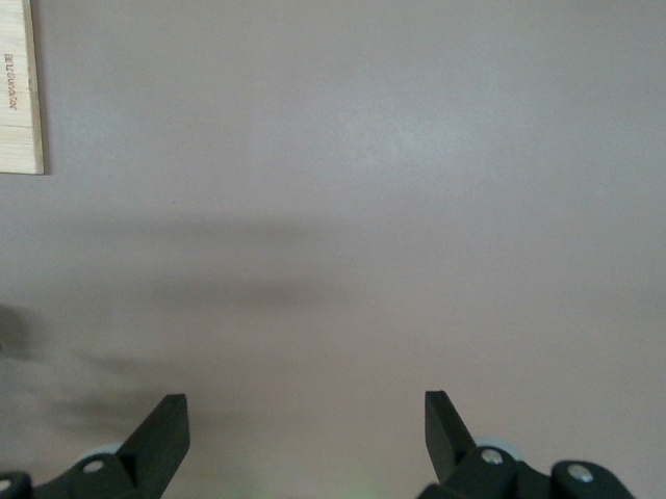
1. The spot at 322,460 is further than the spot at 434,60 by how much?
About 11.8 cm.
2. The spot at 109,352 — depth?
About 62.6 cm.
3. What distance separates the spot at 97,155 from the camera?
About 56.8 cm.
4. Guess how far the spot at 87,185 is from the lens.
About 57.7 cm.
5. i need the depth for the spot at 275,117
About 55.7 cm.
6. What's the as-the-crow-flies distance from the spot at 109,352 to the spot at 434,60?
About 64.7 cm.
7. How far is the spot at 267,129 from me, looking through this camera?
About 56.0 cm.
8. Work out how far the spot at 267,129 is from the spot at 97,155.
About 24.7 cm.
